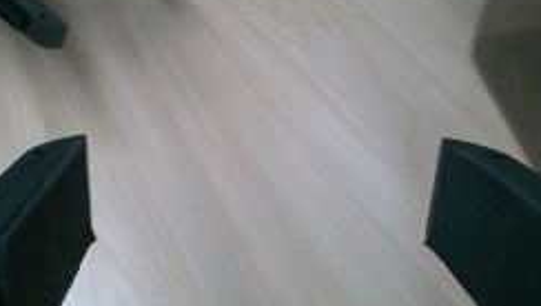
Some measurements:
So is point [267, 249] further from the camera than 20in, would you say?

nope

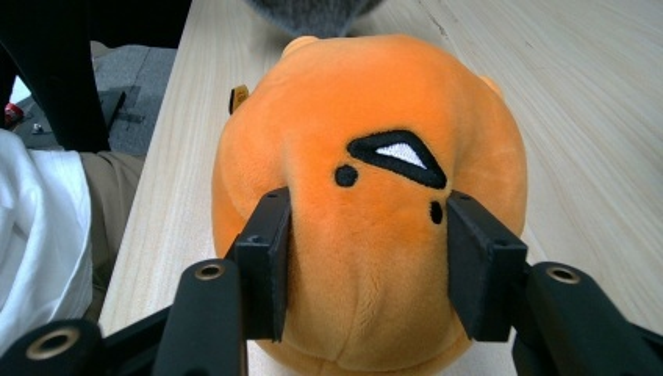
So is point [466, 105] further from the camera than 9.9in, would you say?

nope

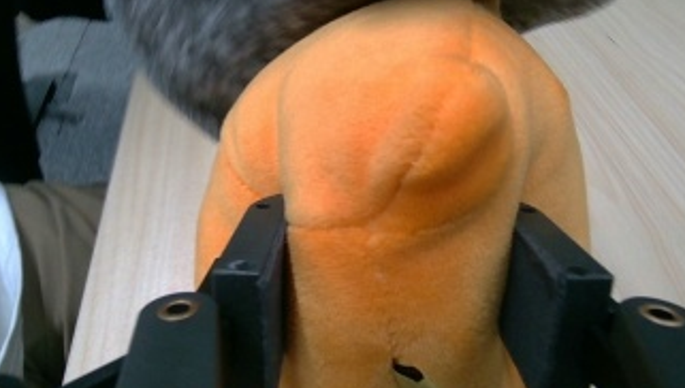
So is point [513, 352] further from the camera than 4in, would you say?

nope

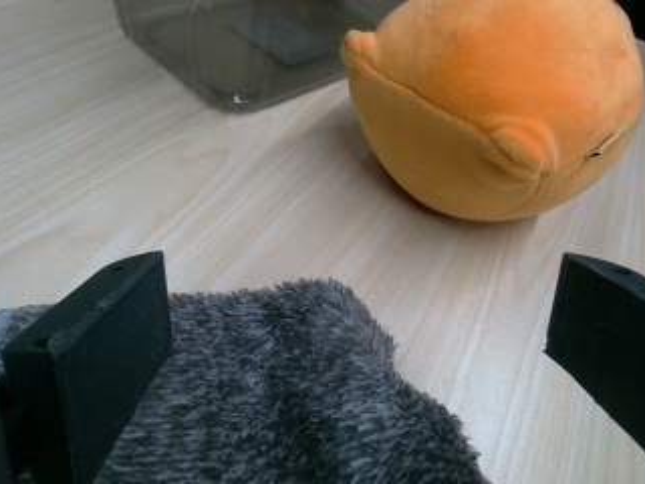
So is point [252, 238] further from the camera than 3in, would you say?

yep

